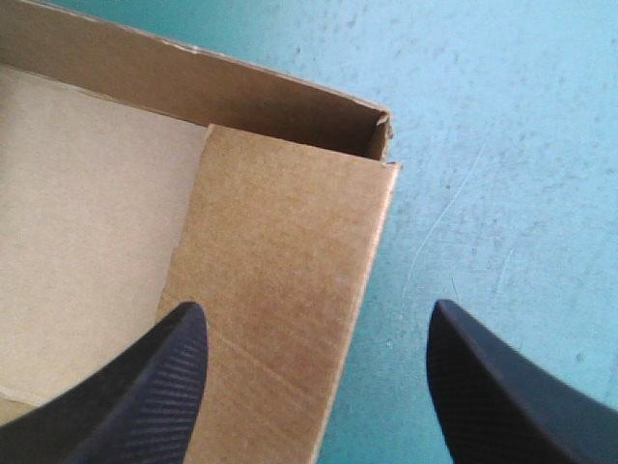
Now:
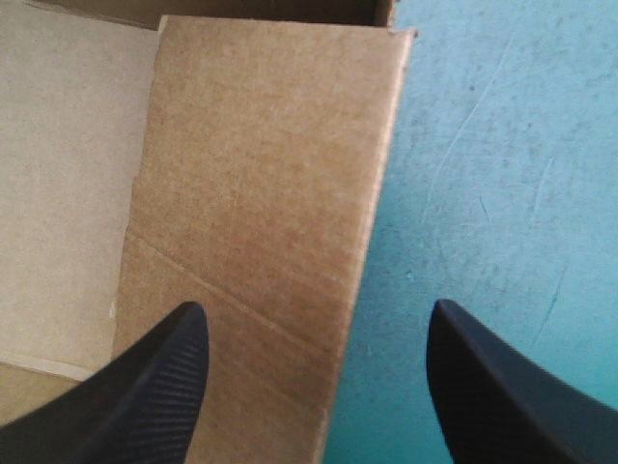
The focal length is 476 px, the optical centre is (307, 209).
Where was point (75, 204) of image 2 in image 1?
[103, 263]
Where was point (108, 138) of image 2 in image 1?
[137, 208]
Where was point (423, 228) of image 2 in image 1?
[403, 302]
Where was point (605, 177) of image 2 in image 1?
[557, 269]
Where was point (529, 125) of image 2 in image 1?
[494, 220]
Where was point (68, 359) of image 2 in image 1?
hidden
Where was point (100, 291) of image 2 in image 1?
[117, 341]
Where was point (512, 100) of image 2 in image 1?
[480, 199]
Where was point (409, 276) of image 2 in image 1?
[389, 344]
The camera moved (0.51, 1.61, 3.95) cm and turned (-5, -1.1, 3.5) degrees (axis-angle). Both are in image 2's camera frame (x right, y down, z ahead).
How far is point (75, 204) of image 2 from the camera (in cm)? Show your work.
Match in image 1: (103, 263)
Lens distortion: small
With the camera's turn undone = (103, 263) rotated by (5, 1.1, -3.5) degrees = (117, 233)
Disparity in x = 117 - 75 = 42 px
Pixels from centre = 117 - 307 = -190 px
Depth = (focal length * move right - pixels from centre * move ahead) / disparity = (476 * 0.51 - (-190) * 3.95) / 42 = (242.76 - (-750.5)) / 42 = 993.26 / 42 = 23.6 cm
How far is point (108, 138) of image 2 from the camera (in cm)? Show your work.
Match in image 1: (137, 208)
Lens distortion: small
With the camera's turn undone = (137, 208) rotated by (5, 1.1, -3.5) degrees = (146, 177)
Disparity in y = 177 - 138 = 39 px
Pixels from centre = 177 - 209 = -32 px
Depth = (focal length * move down - pixels from centre * move ahead) / disparity = (476 * 1.61 - (-32) * 3.95) / 39 = (766.36 - (-126.4)) / 39 = 892.76 / 39 = 22.9 cm
